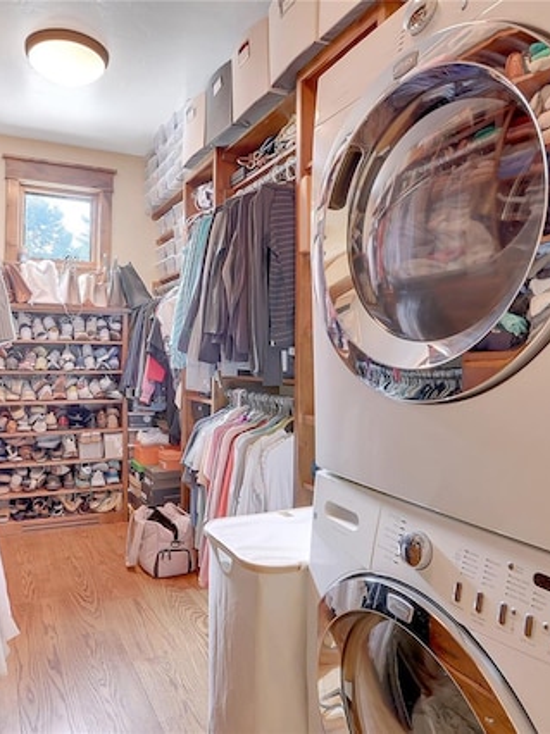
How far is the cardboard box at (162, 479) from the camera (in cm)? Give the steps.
Edges: (142, 476), (181, 481)
Physical size ≈ 24.9 cm
Size in the image = √((181 − 142)² + (481 − 476)²) = 39 px
Focal length ≈ 490 px
Depth = focal length × physical size ÷ size in the image = 490 × 24.9 ÷ 39 = 312.8 cm
